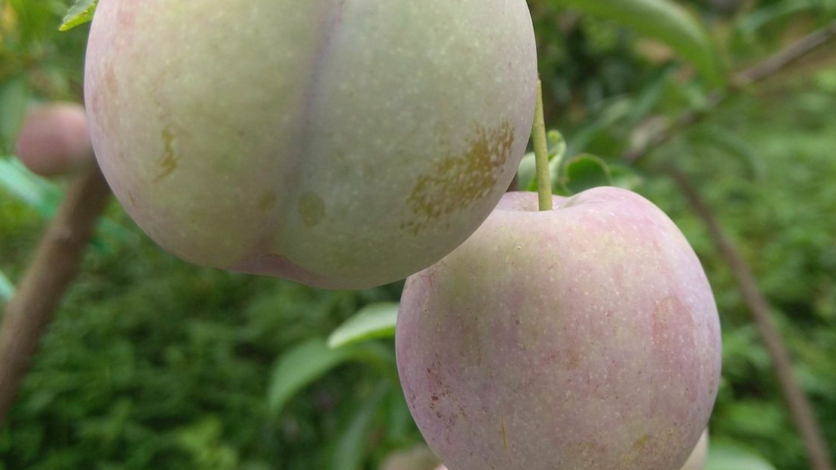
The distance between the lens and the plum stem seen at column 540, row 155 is 15.2 cm.
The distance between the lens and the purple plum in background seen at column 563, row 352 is 14.2 cm.
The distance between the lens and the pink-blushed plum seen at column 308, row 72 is 11.4 cm.
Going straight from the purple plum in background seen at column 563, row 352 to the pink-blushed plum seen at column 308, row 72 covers 5.5 cm.
